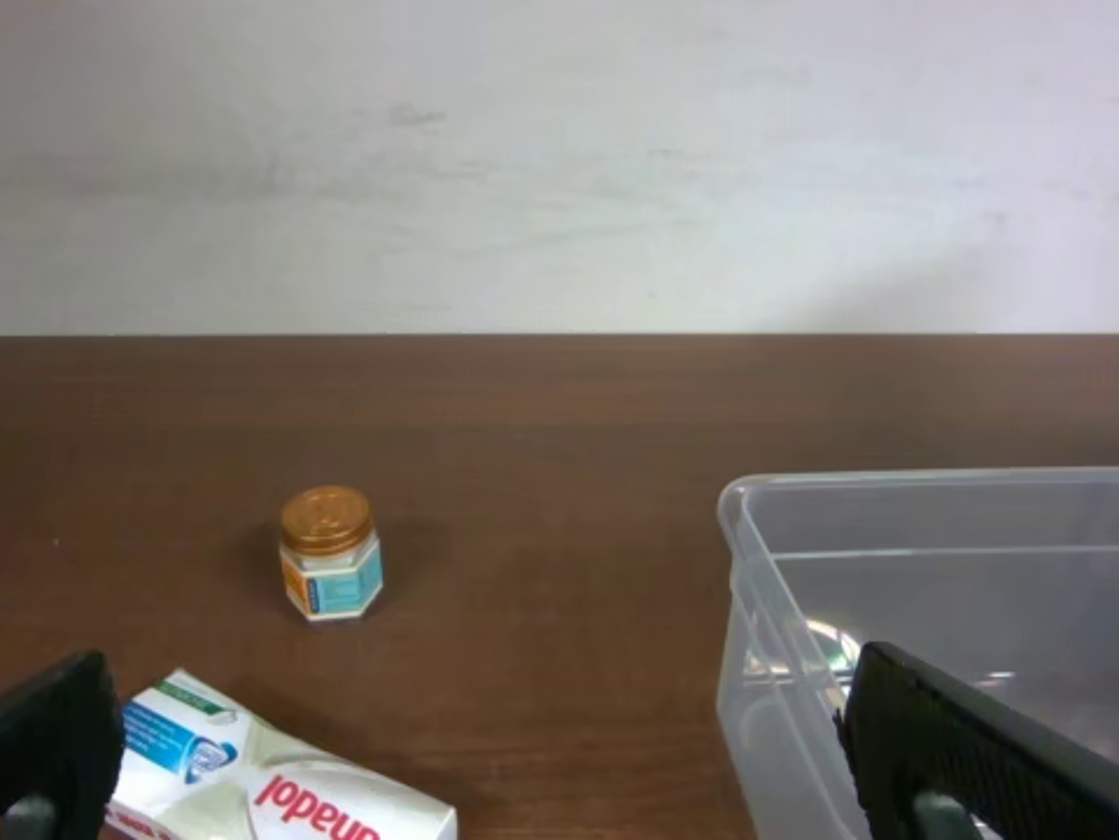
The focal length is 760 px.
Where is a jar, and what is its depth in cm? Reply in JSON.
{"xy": [329, 540], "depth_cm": 32.3}
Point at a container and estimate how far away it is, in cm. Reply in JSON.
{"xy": [1043, 575], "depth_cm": 28.8}
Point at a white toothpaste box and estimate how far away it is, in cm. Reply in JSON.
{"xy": [224, 780], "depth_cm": 23.8}
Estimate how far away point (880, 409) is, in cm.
52.0
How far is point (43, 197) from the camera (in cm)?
57.6
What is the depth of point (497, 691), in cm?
31.1
